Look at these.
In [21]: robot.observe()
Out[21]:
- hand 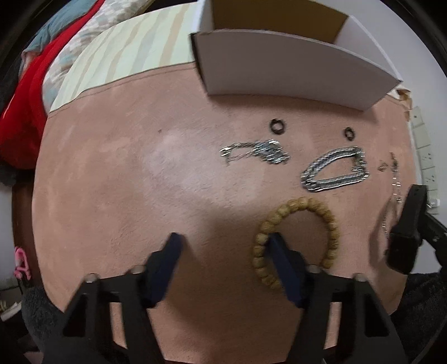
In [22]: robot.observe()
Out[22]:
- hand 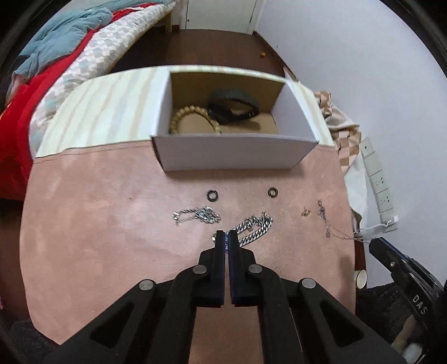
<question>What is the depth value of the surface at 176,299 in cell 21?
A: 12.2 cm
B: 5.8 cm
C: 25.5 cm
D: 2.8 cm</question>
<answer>A: 12.2 cm</answer>
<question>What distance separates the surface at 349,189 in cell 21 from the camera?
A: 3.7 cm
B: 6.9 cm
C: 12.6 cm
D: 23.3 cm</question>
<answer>C: 12.6 cm</answer>
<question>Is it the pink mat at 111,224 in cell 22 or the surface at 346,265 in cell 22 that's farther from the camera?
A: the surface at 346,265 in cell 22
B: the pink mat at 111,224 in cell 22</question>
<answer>A: the surface at 346,265 in cell 22</answer>
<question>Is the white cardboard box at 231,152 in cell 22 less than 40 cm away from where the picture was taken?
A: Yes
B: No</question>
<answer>A: Yes</answer>
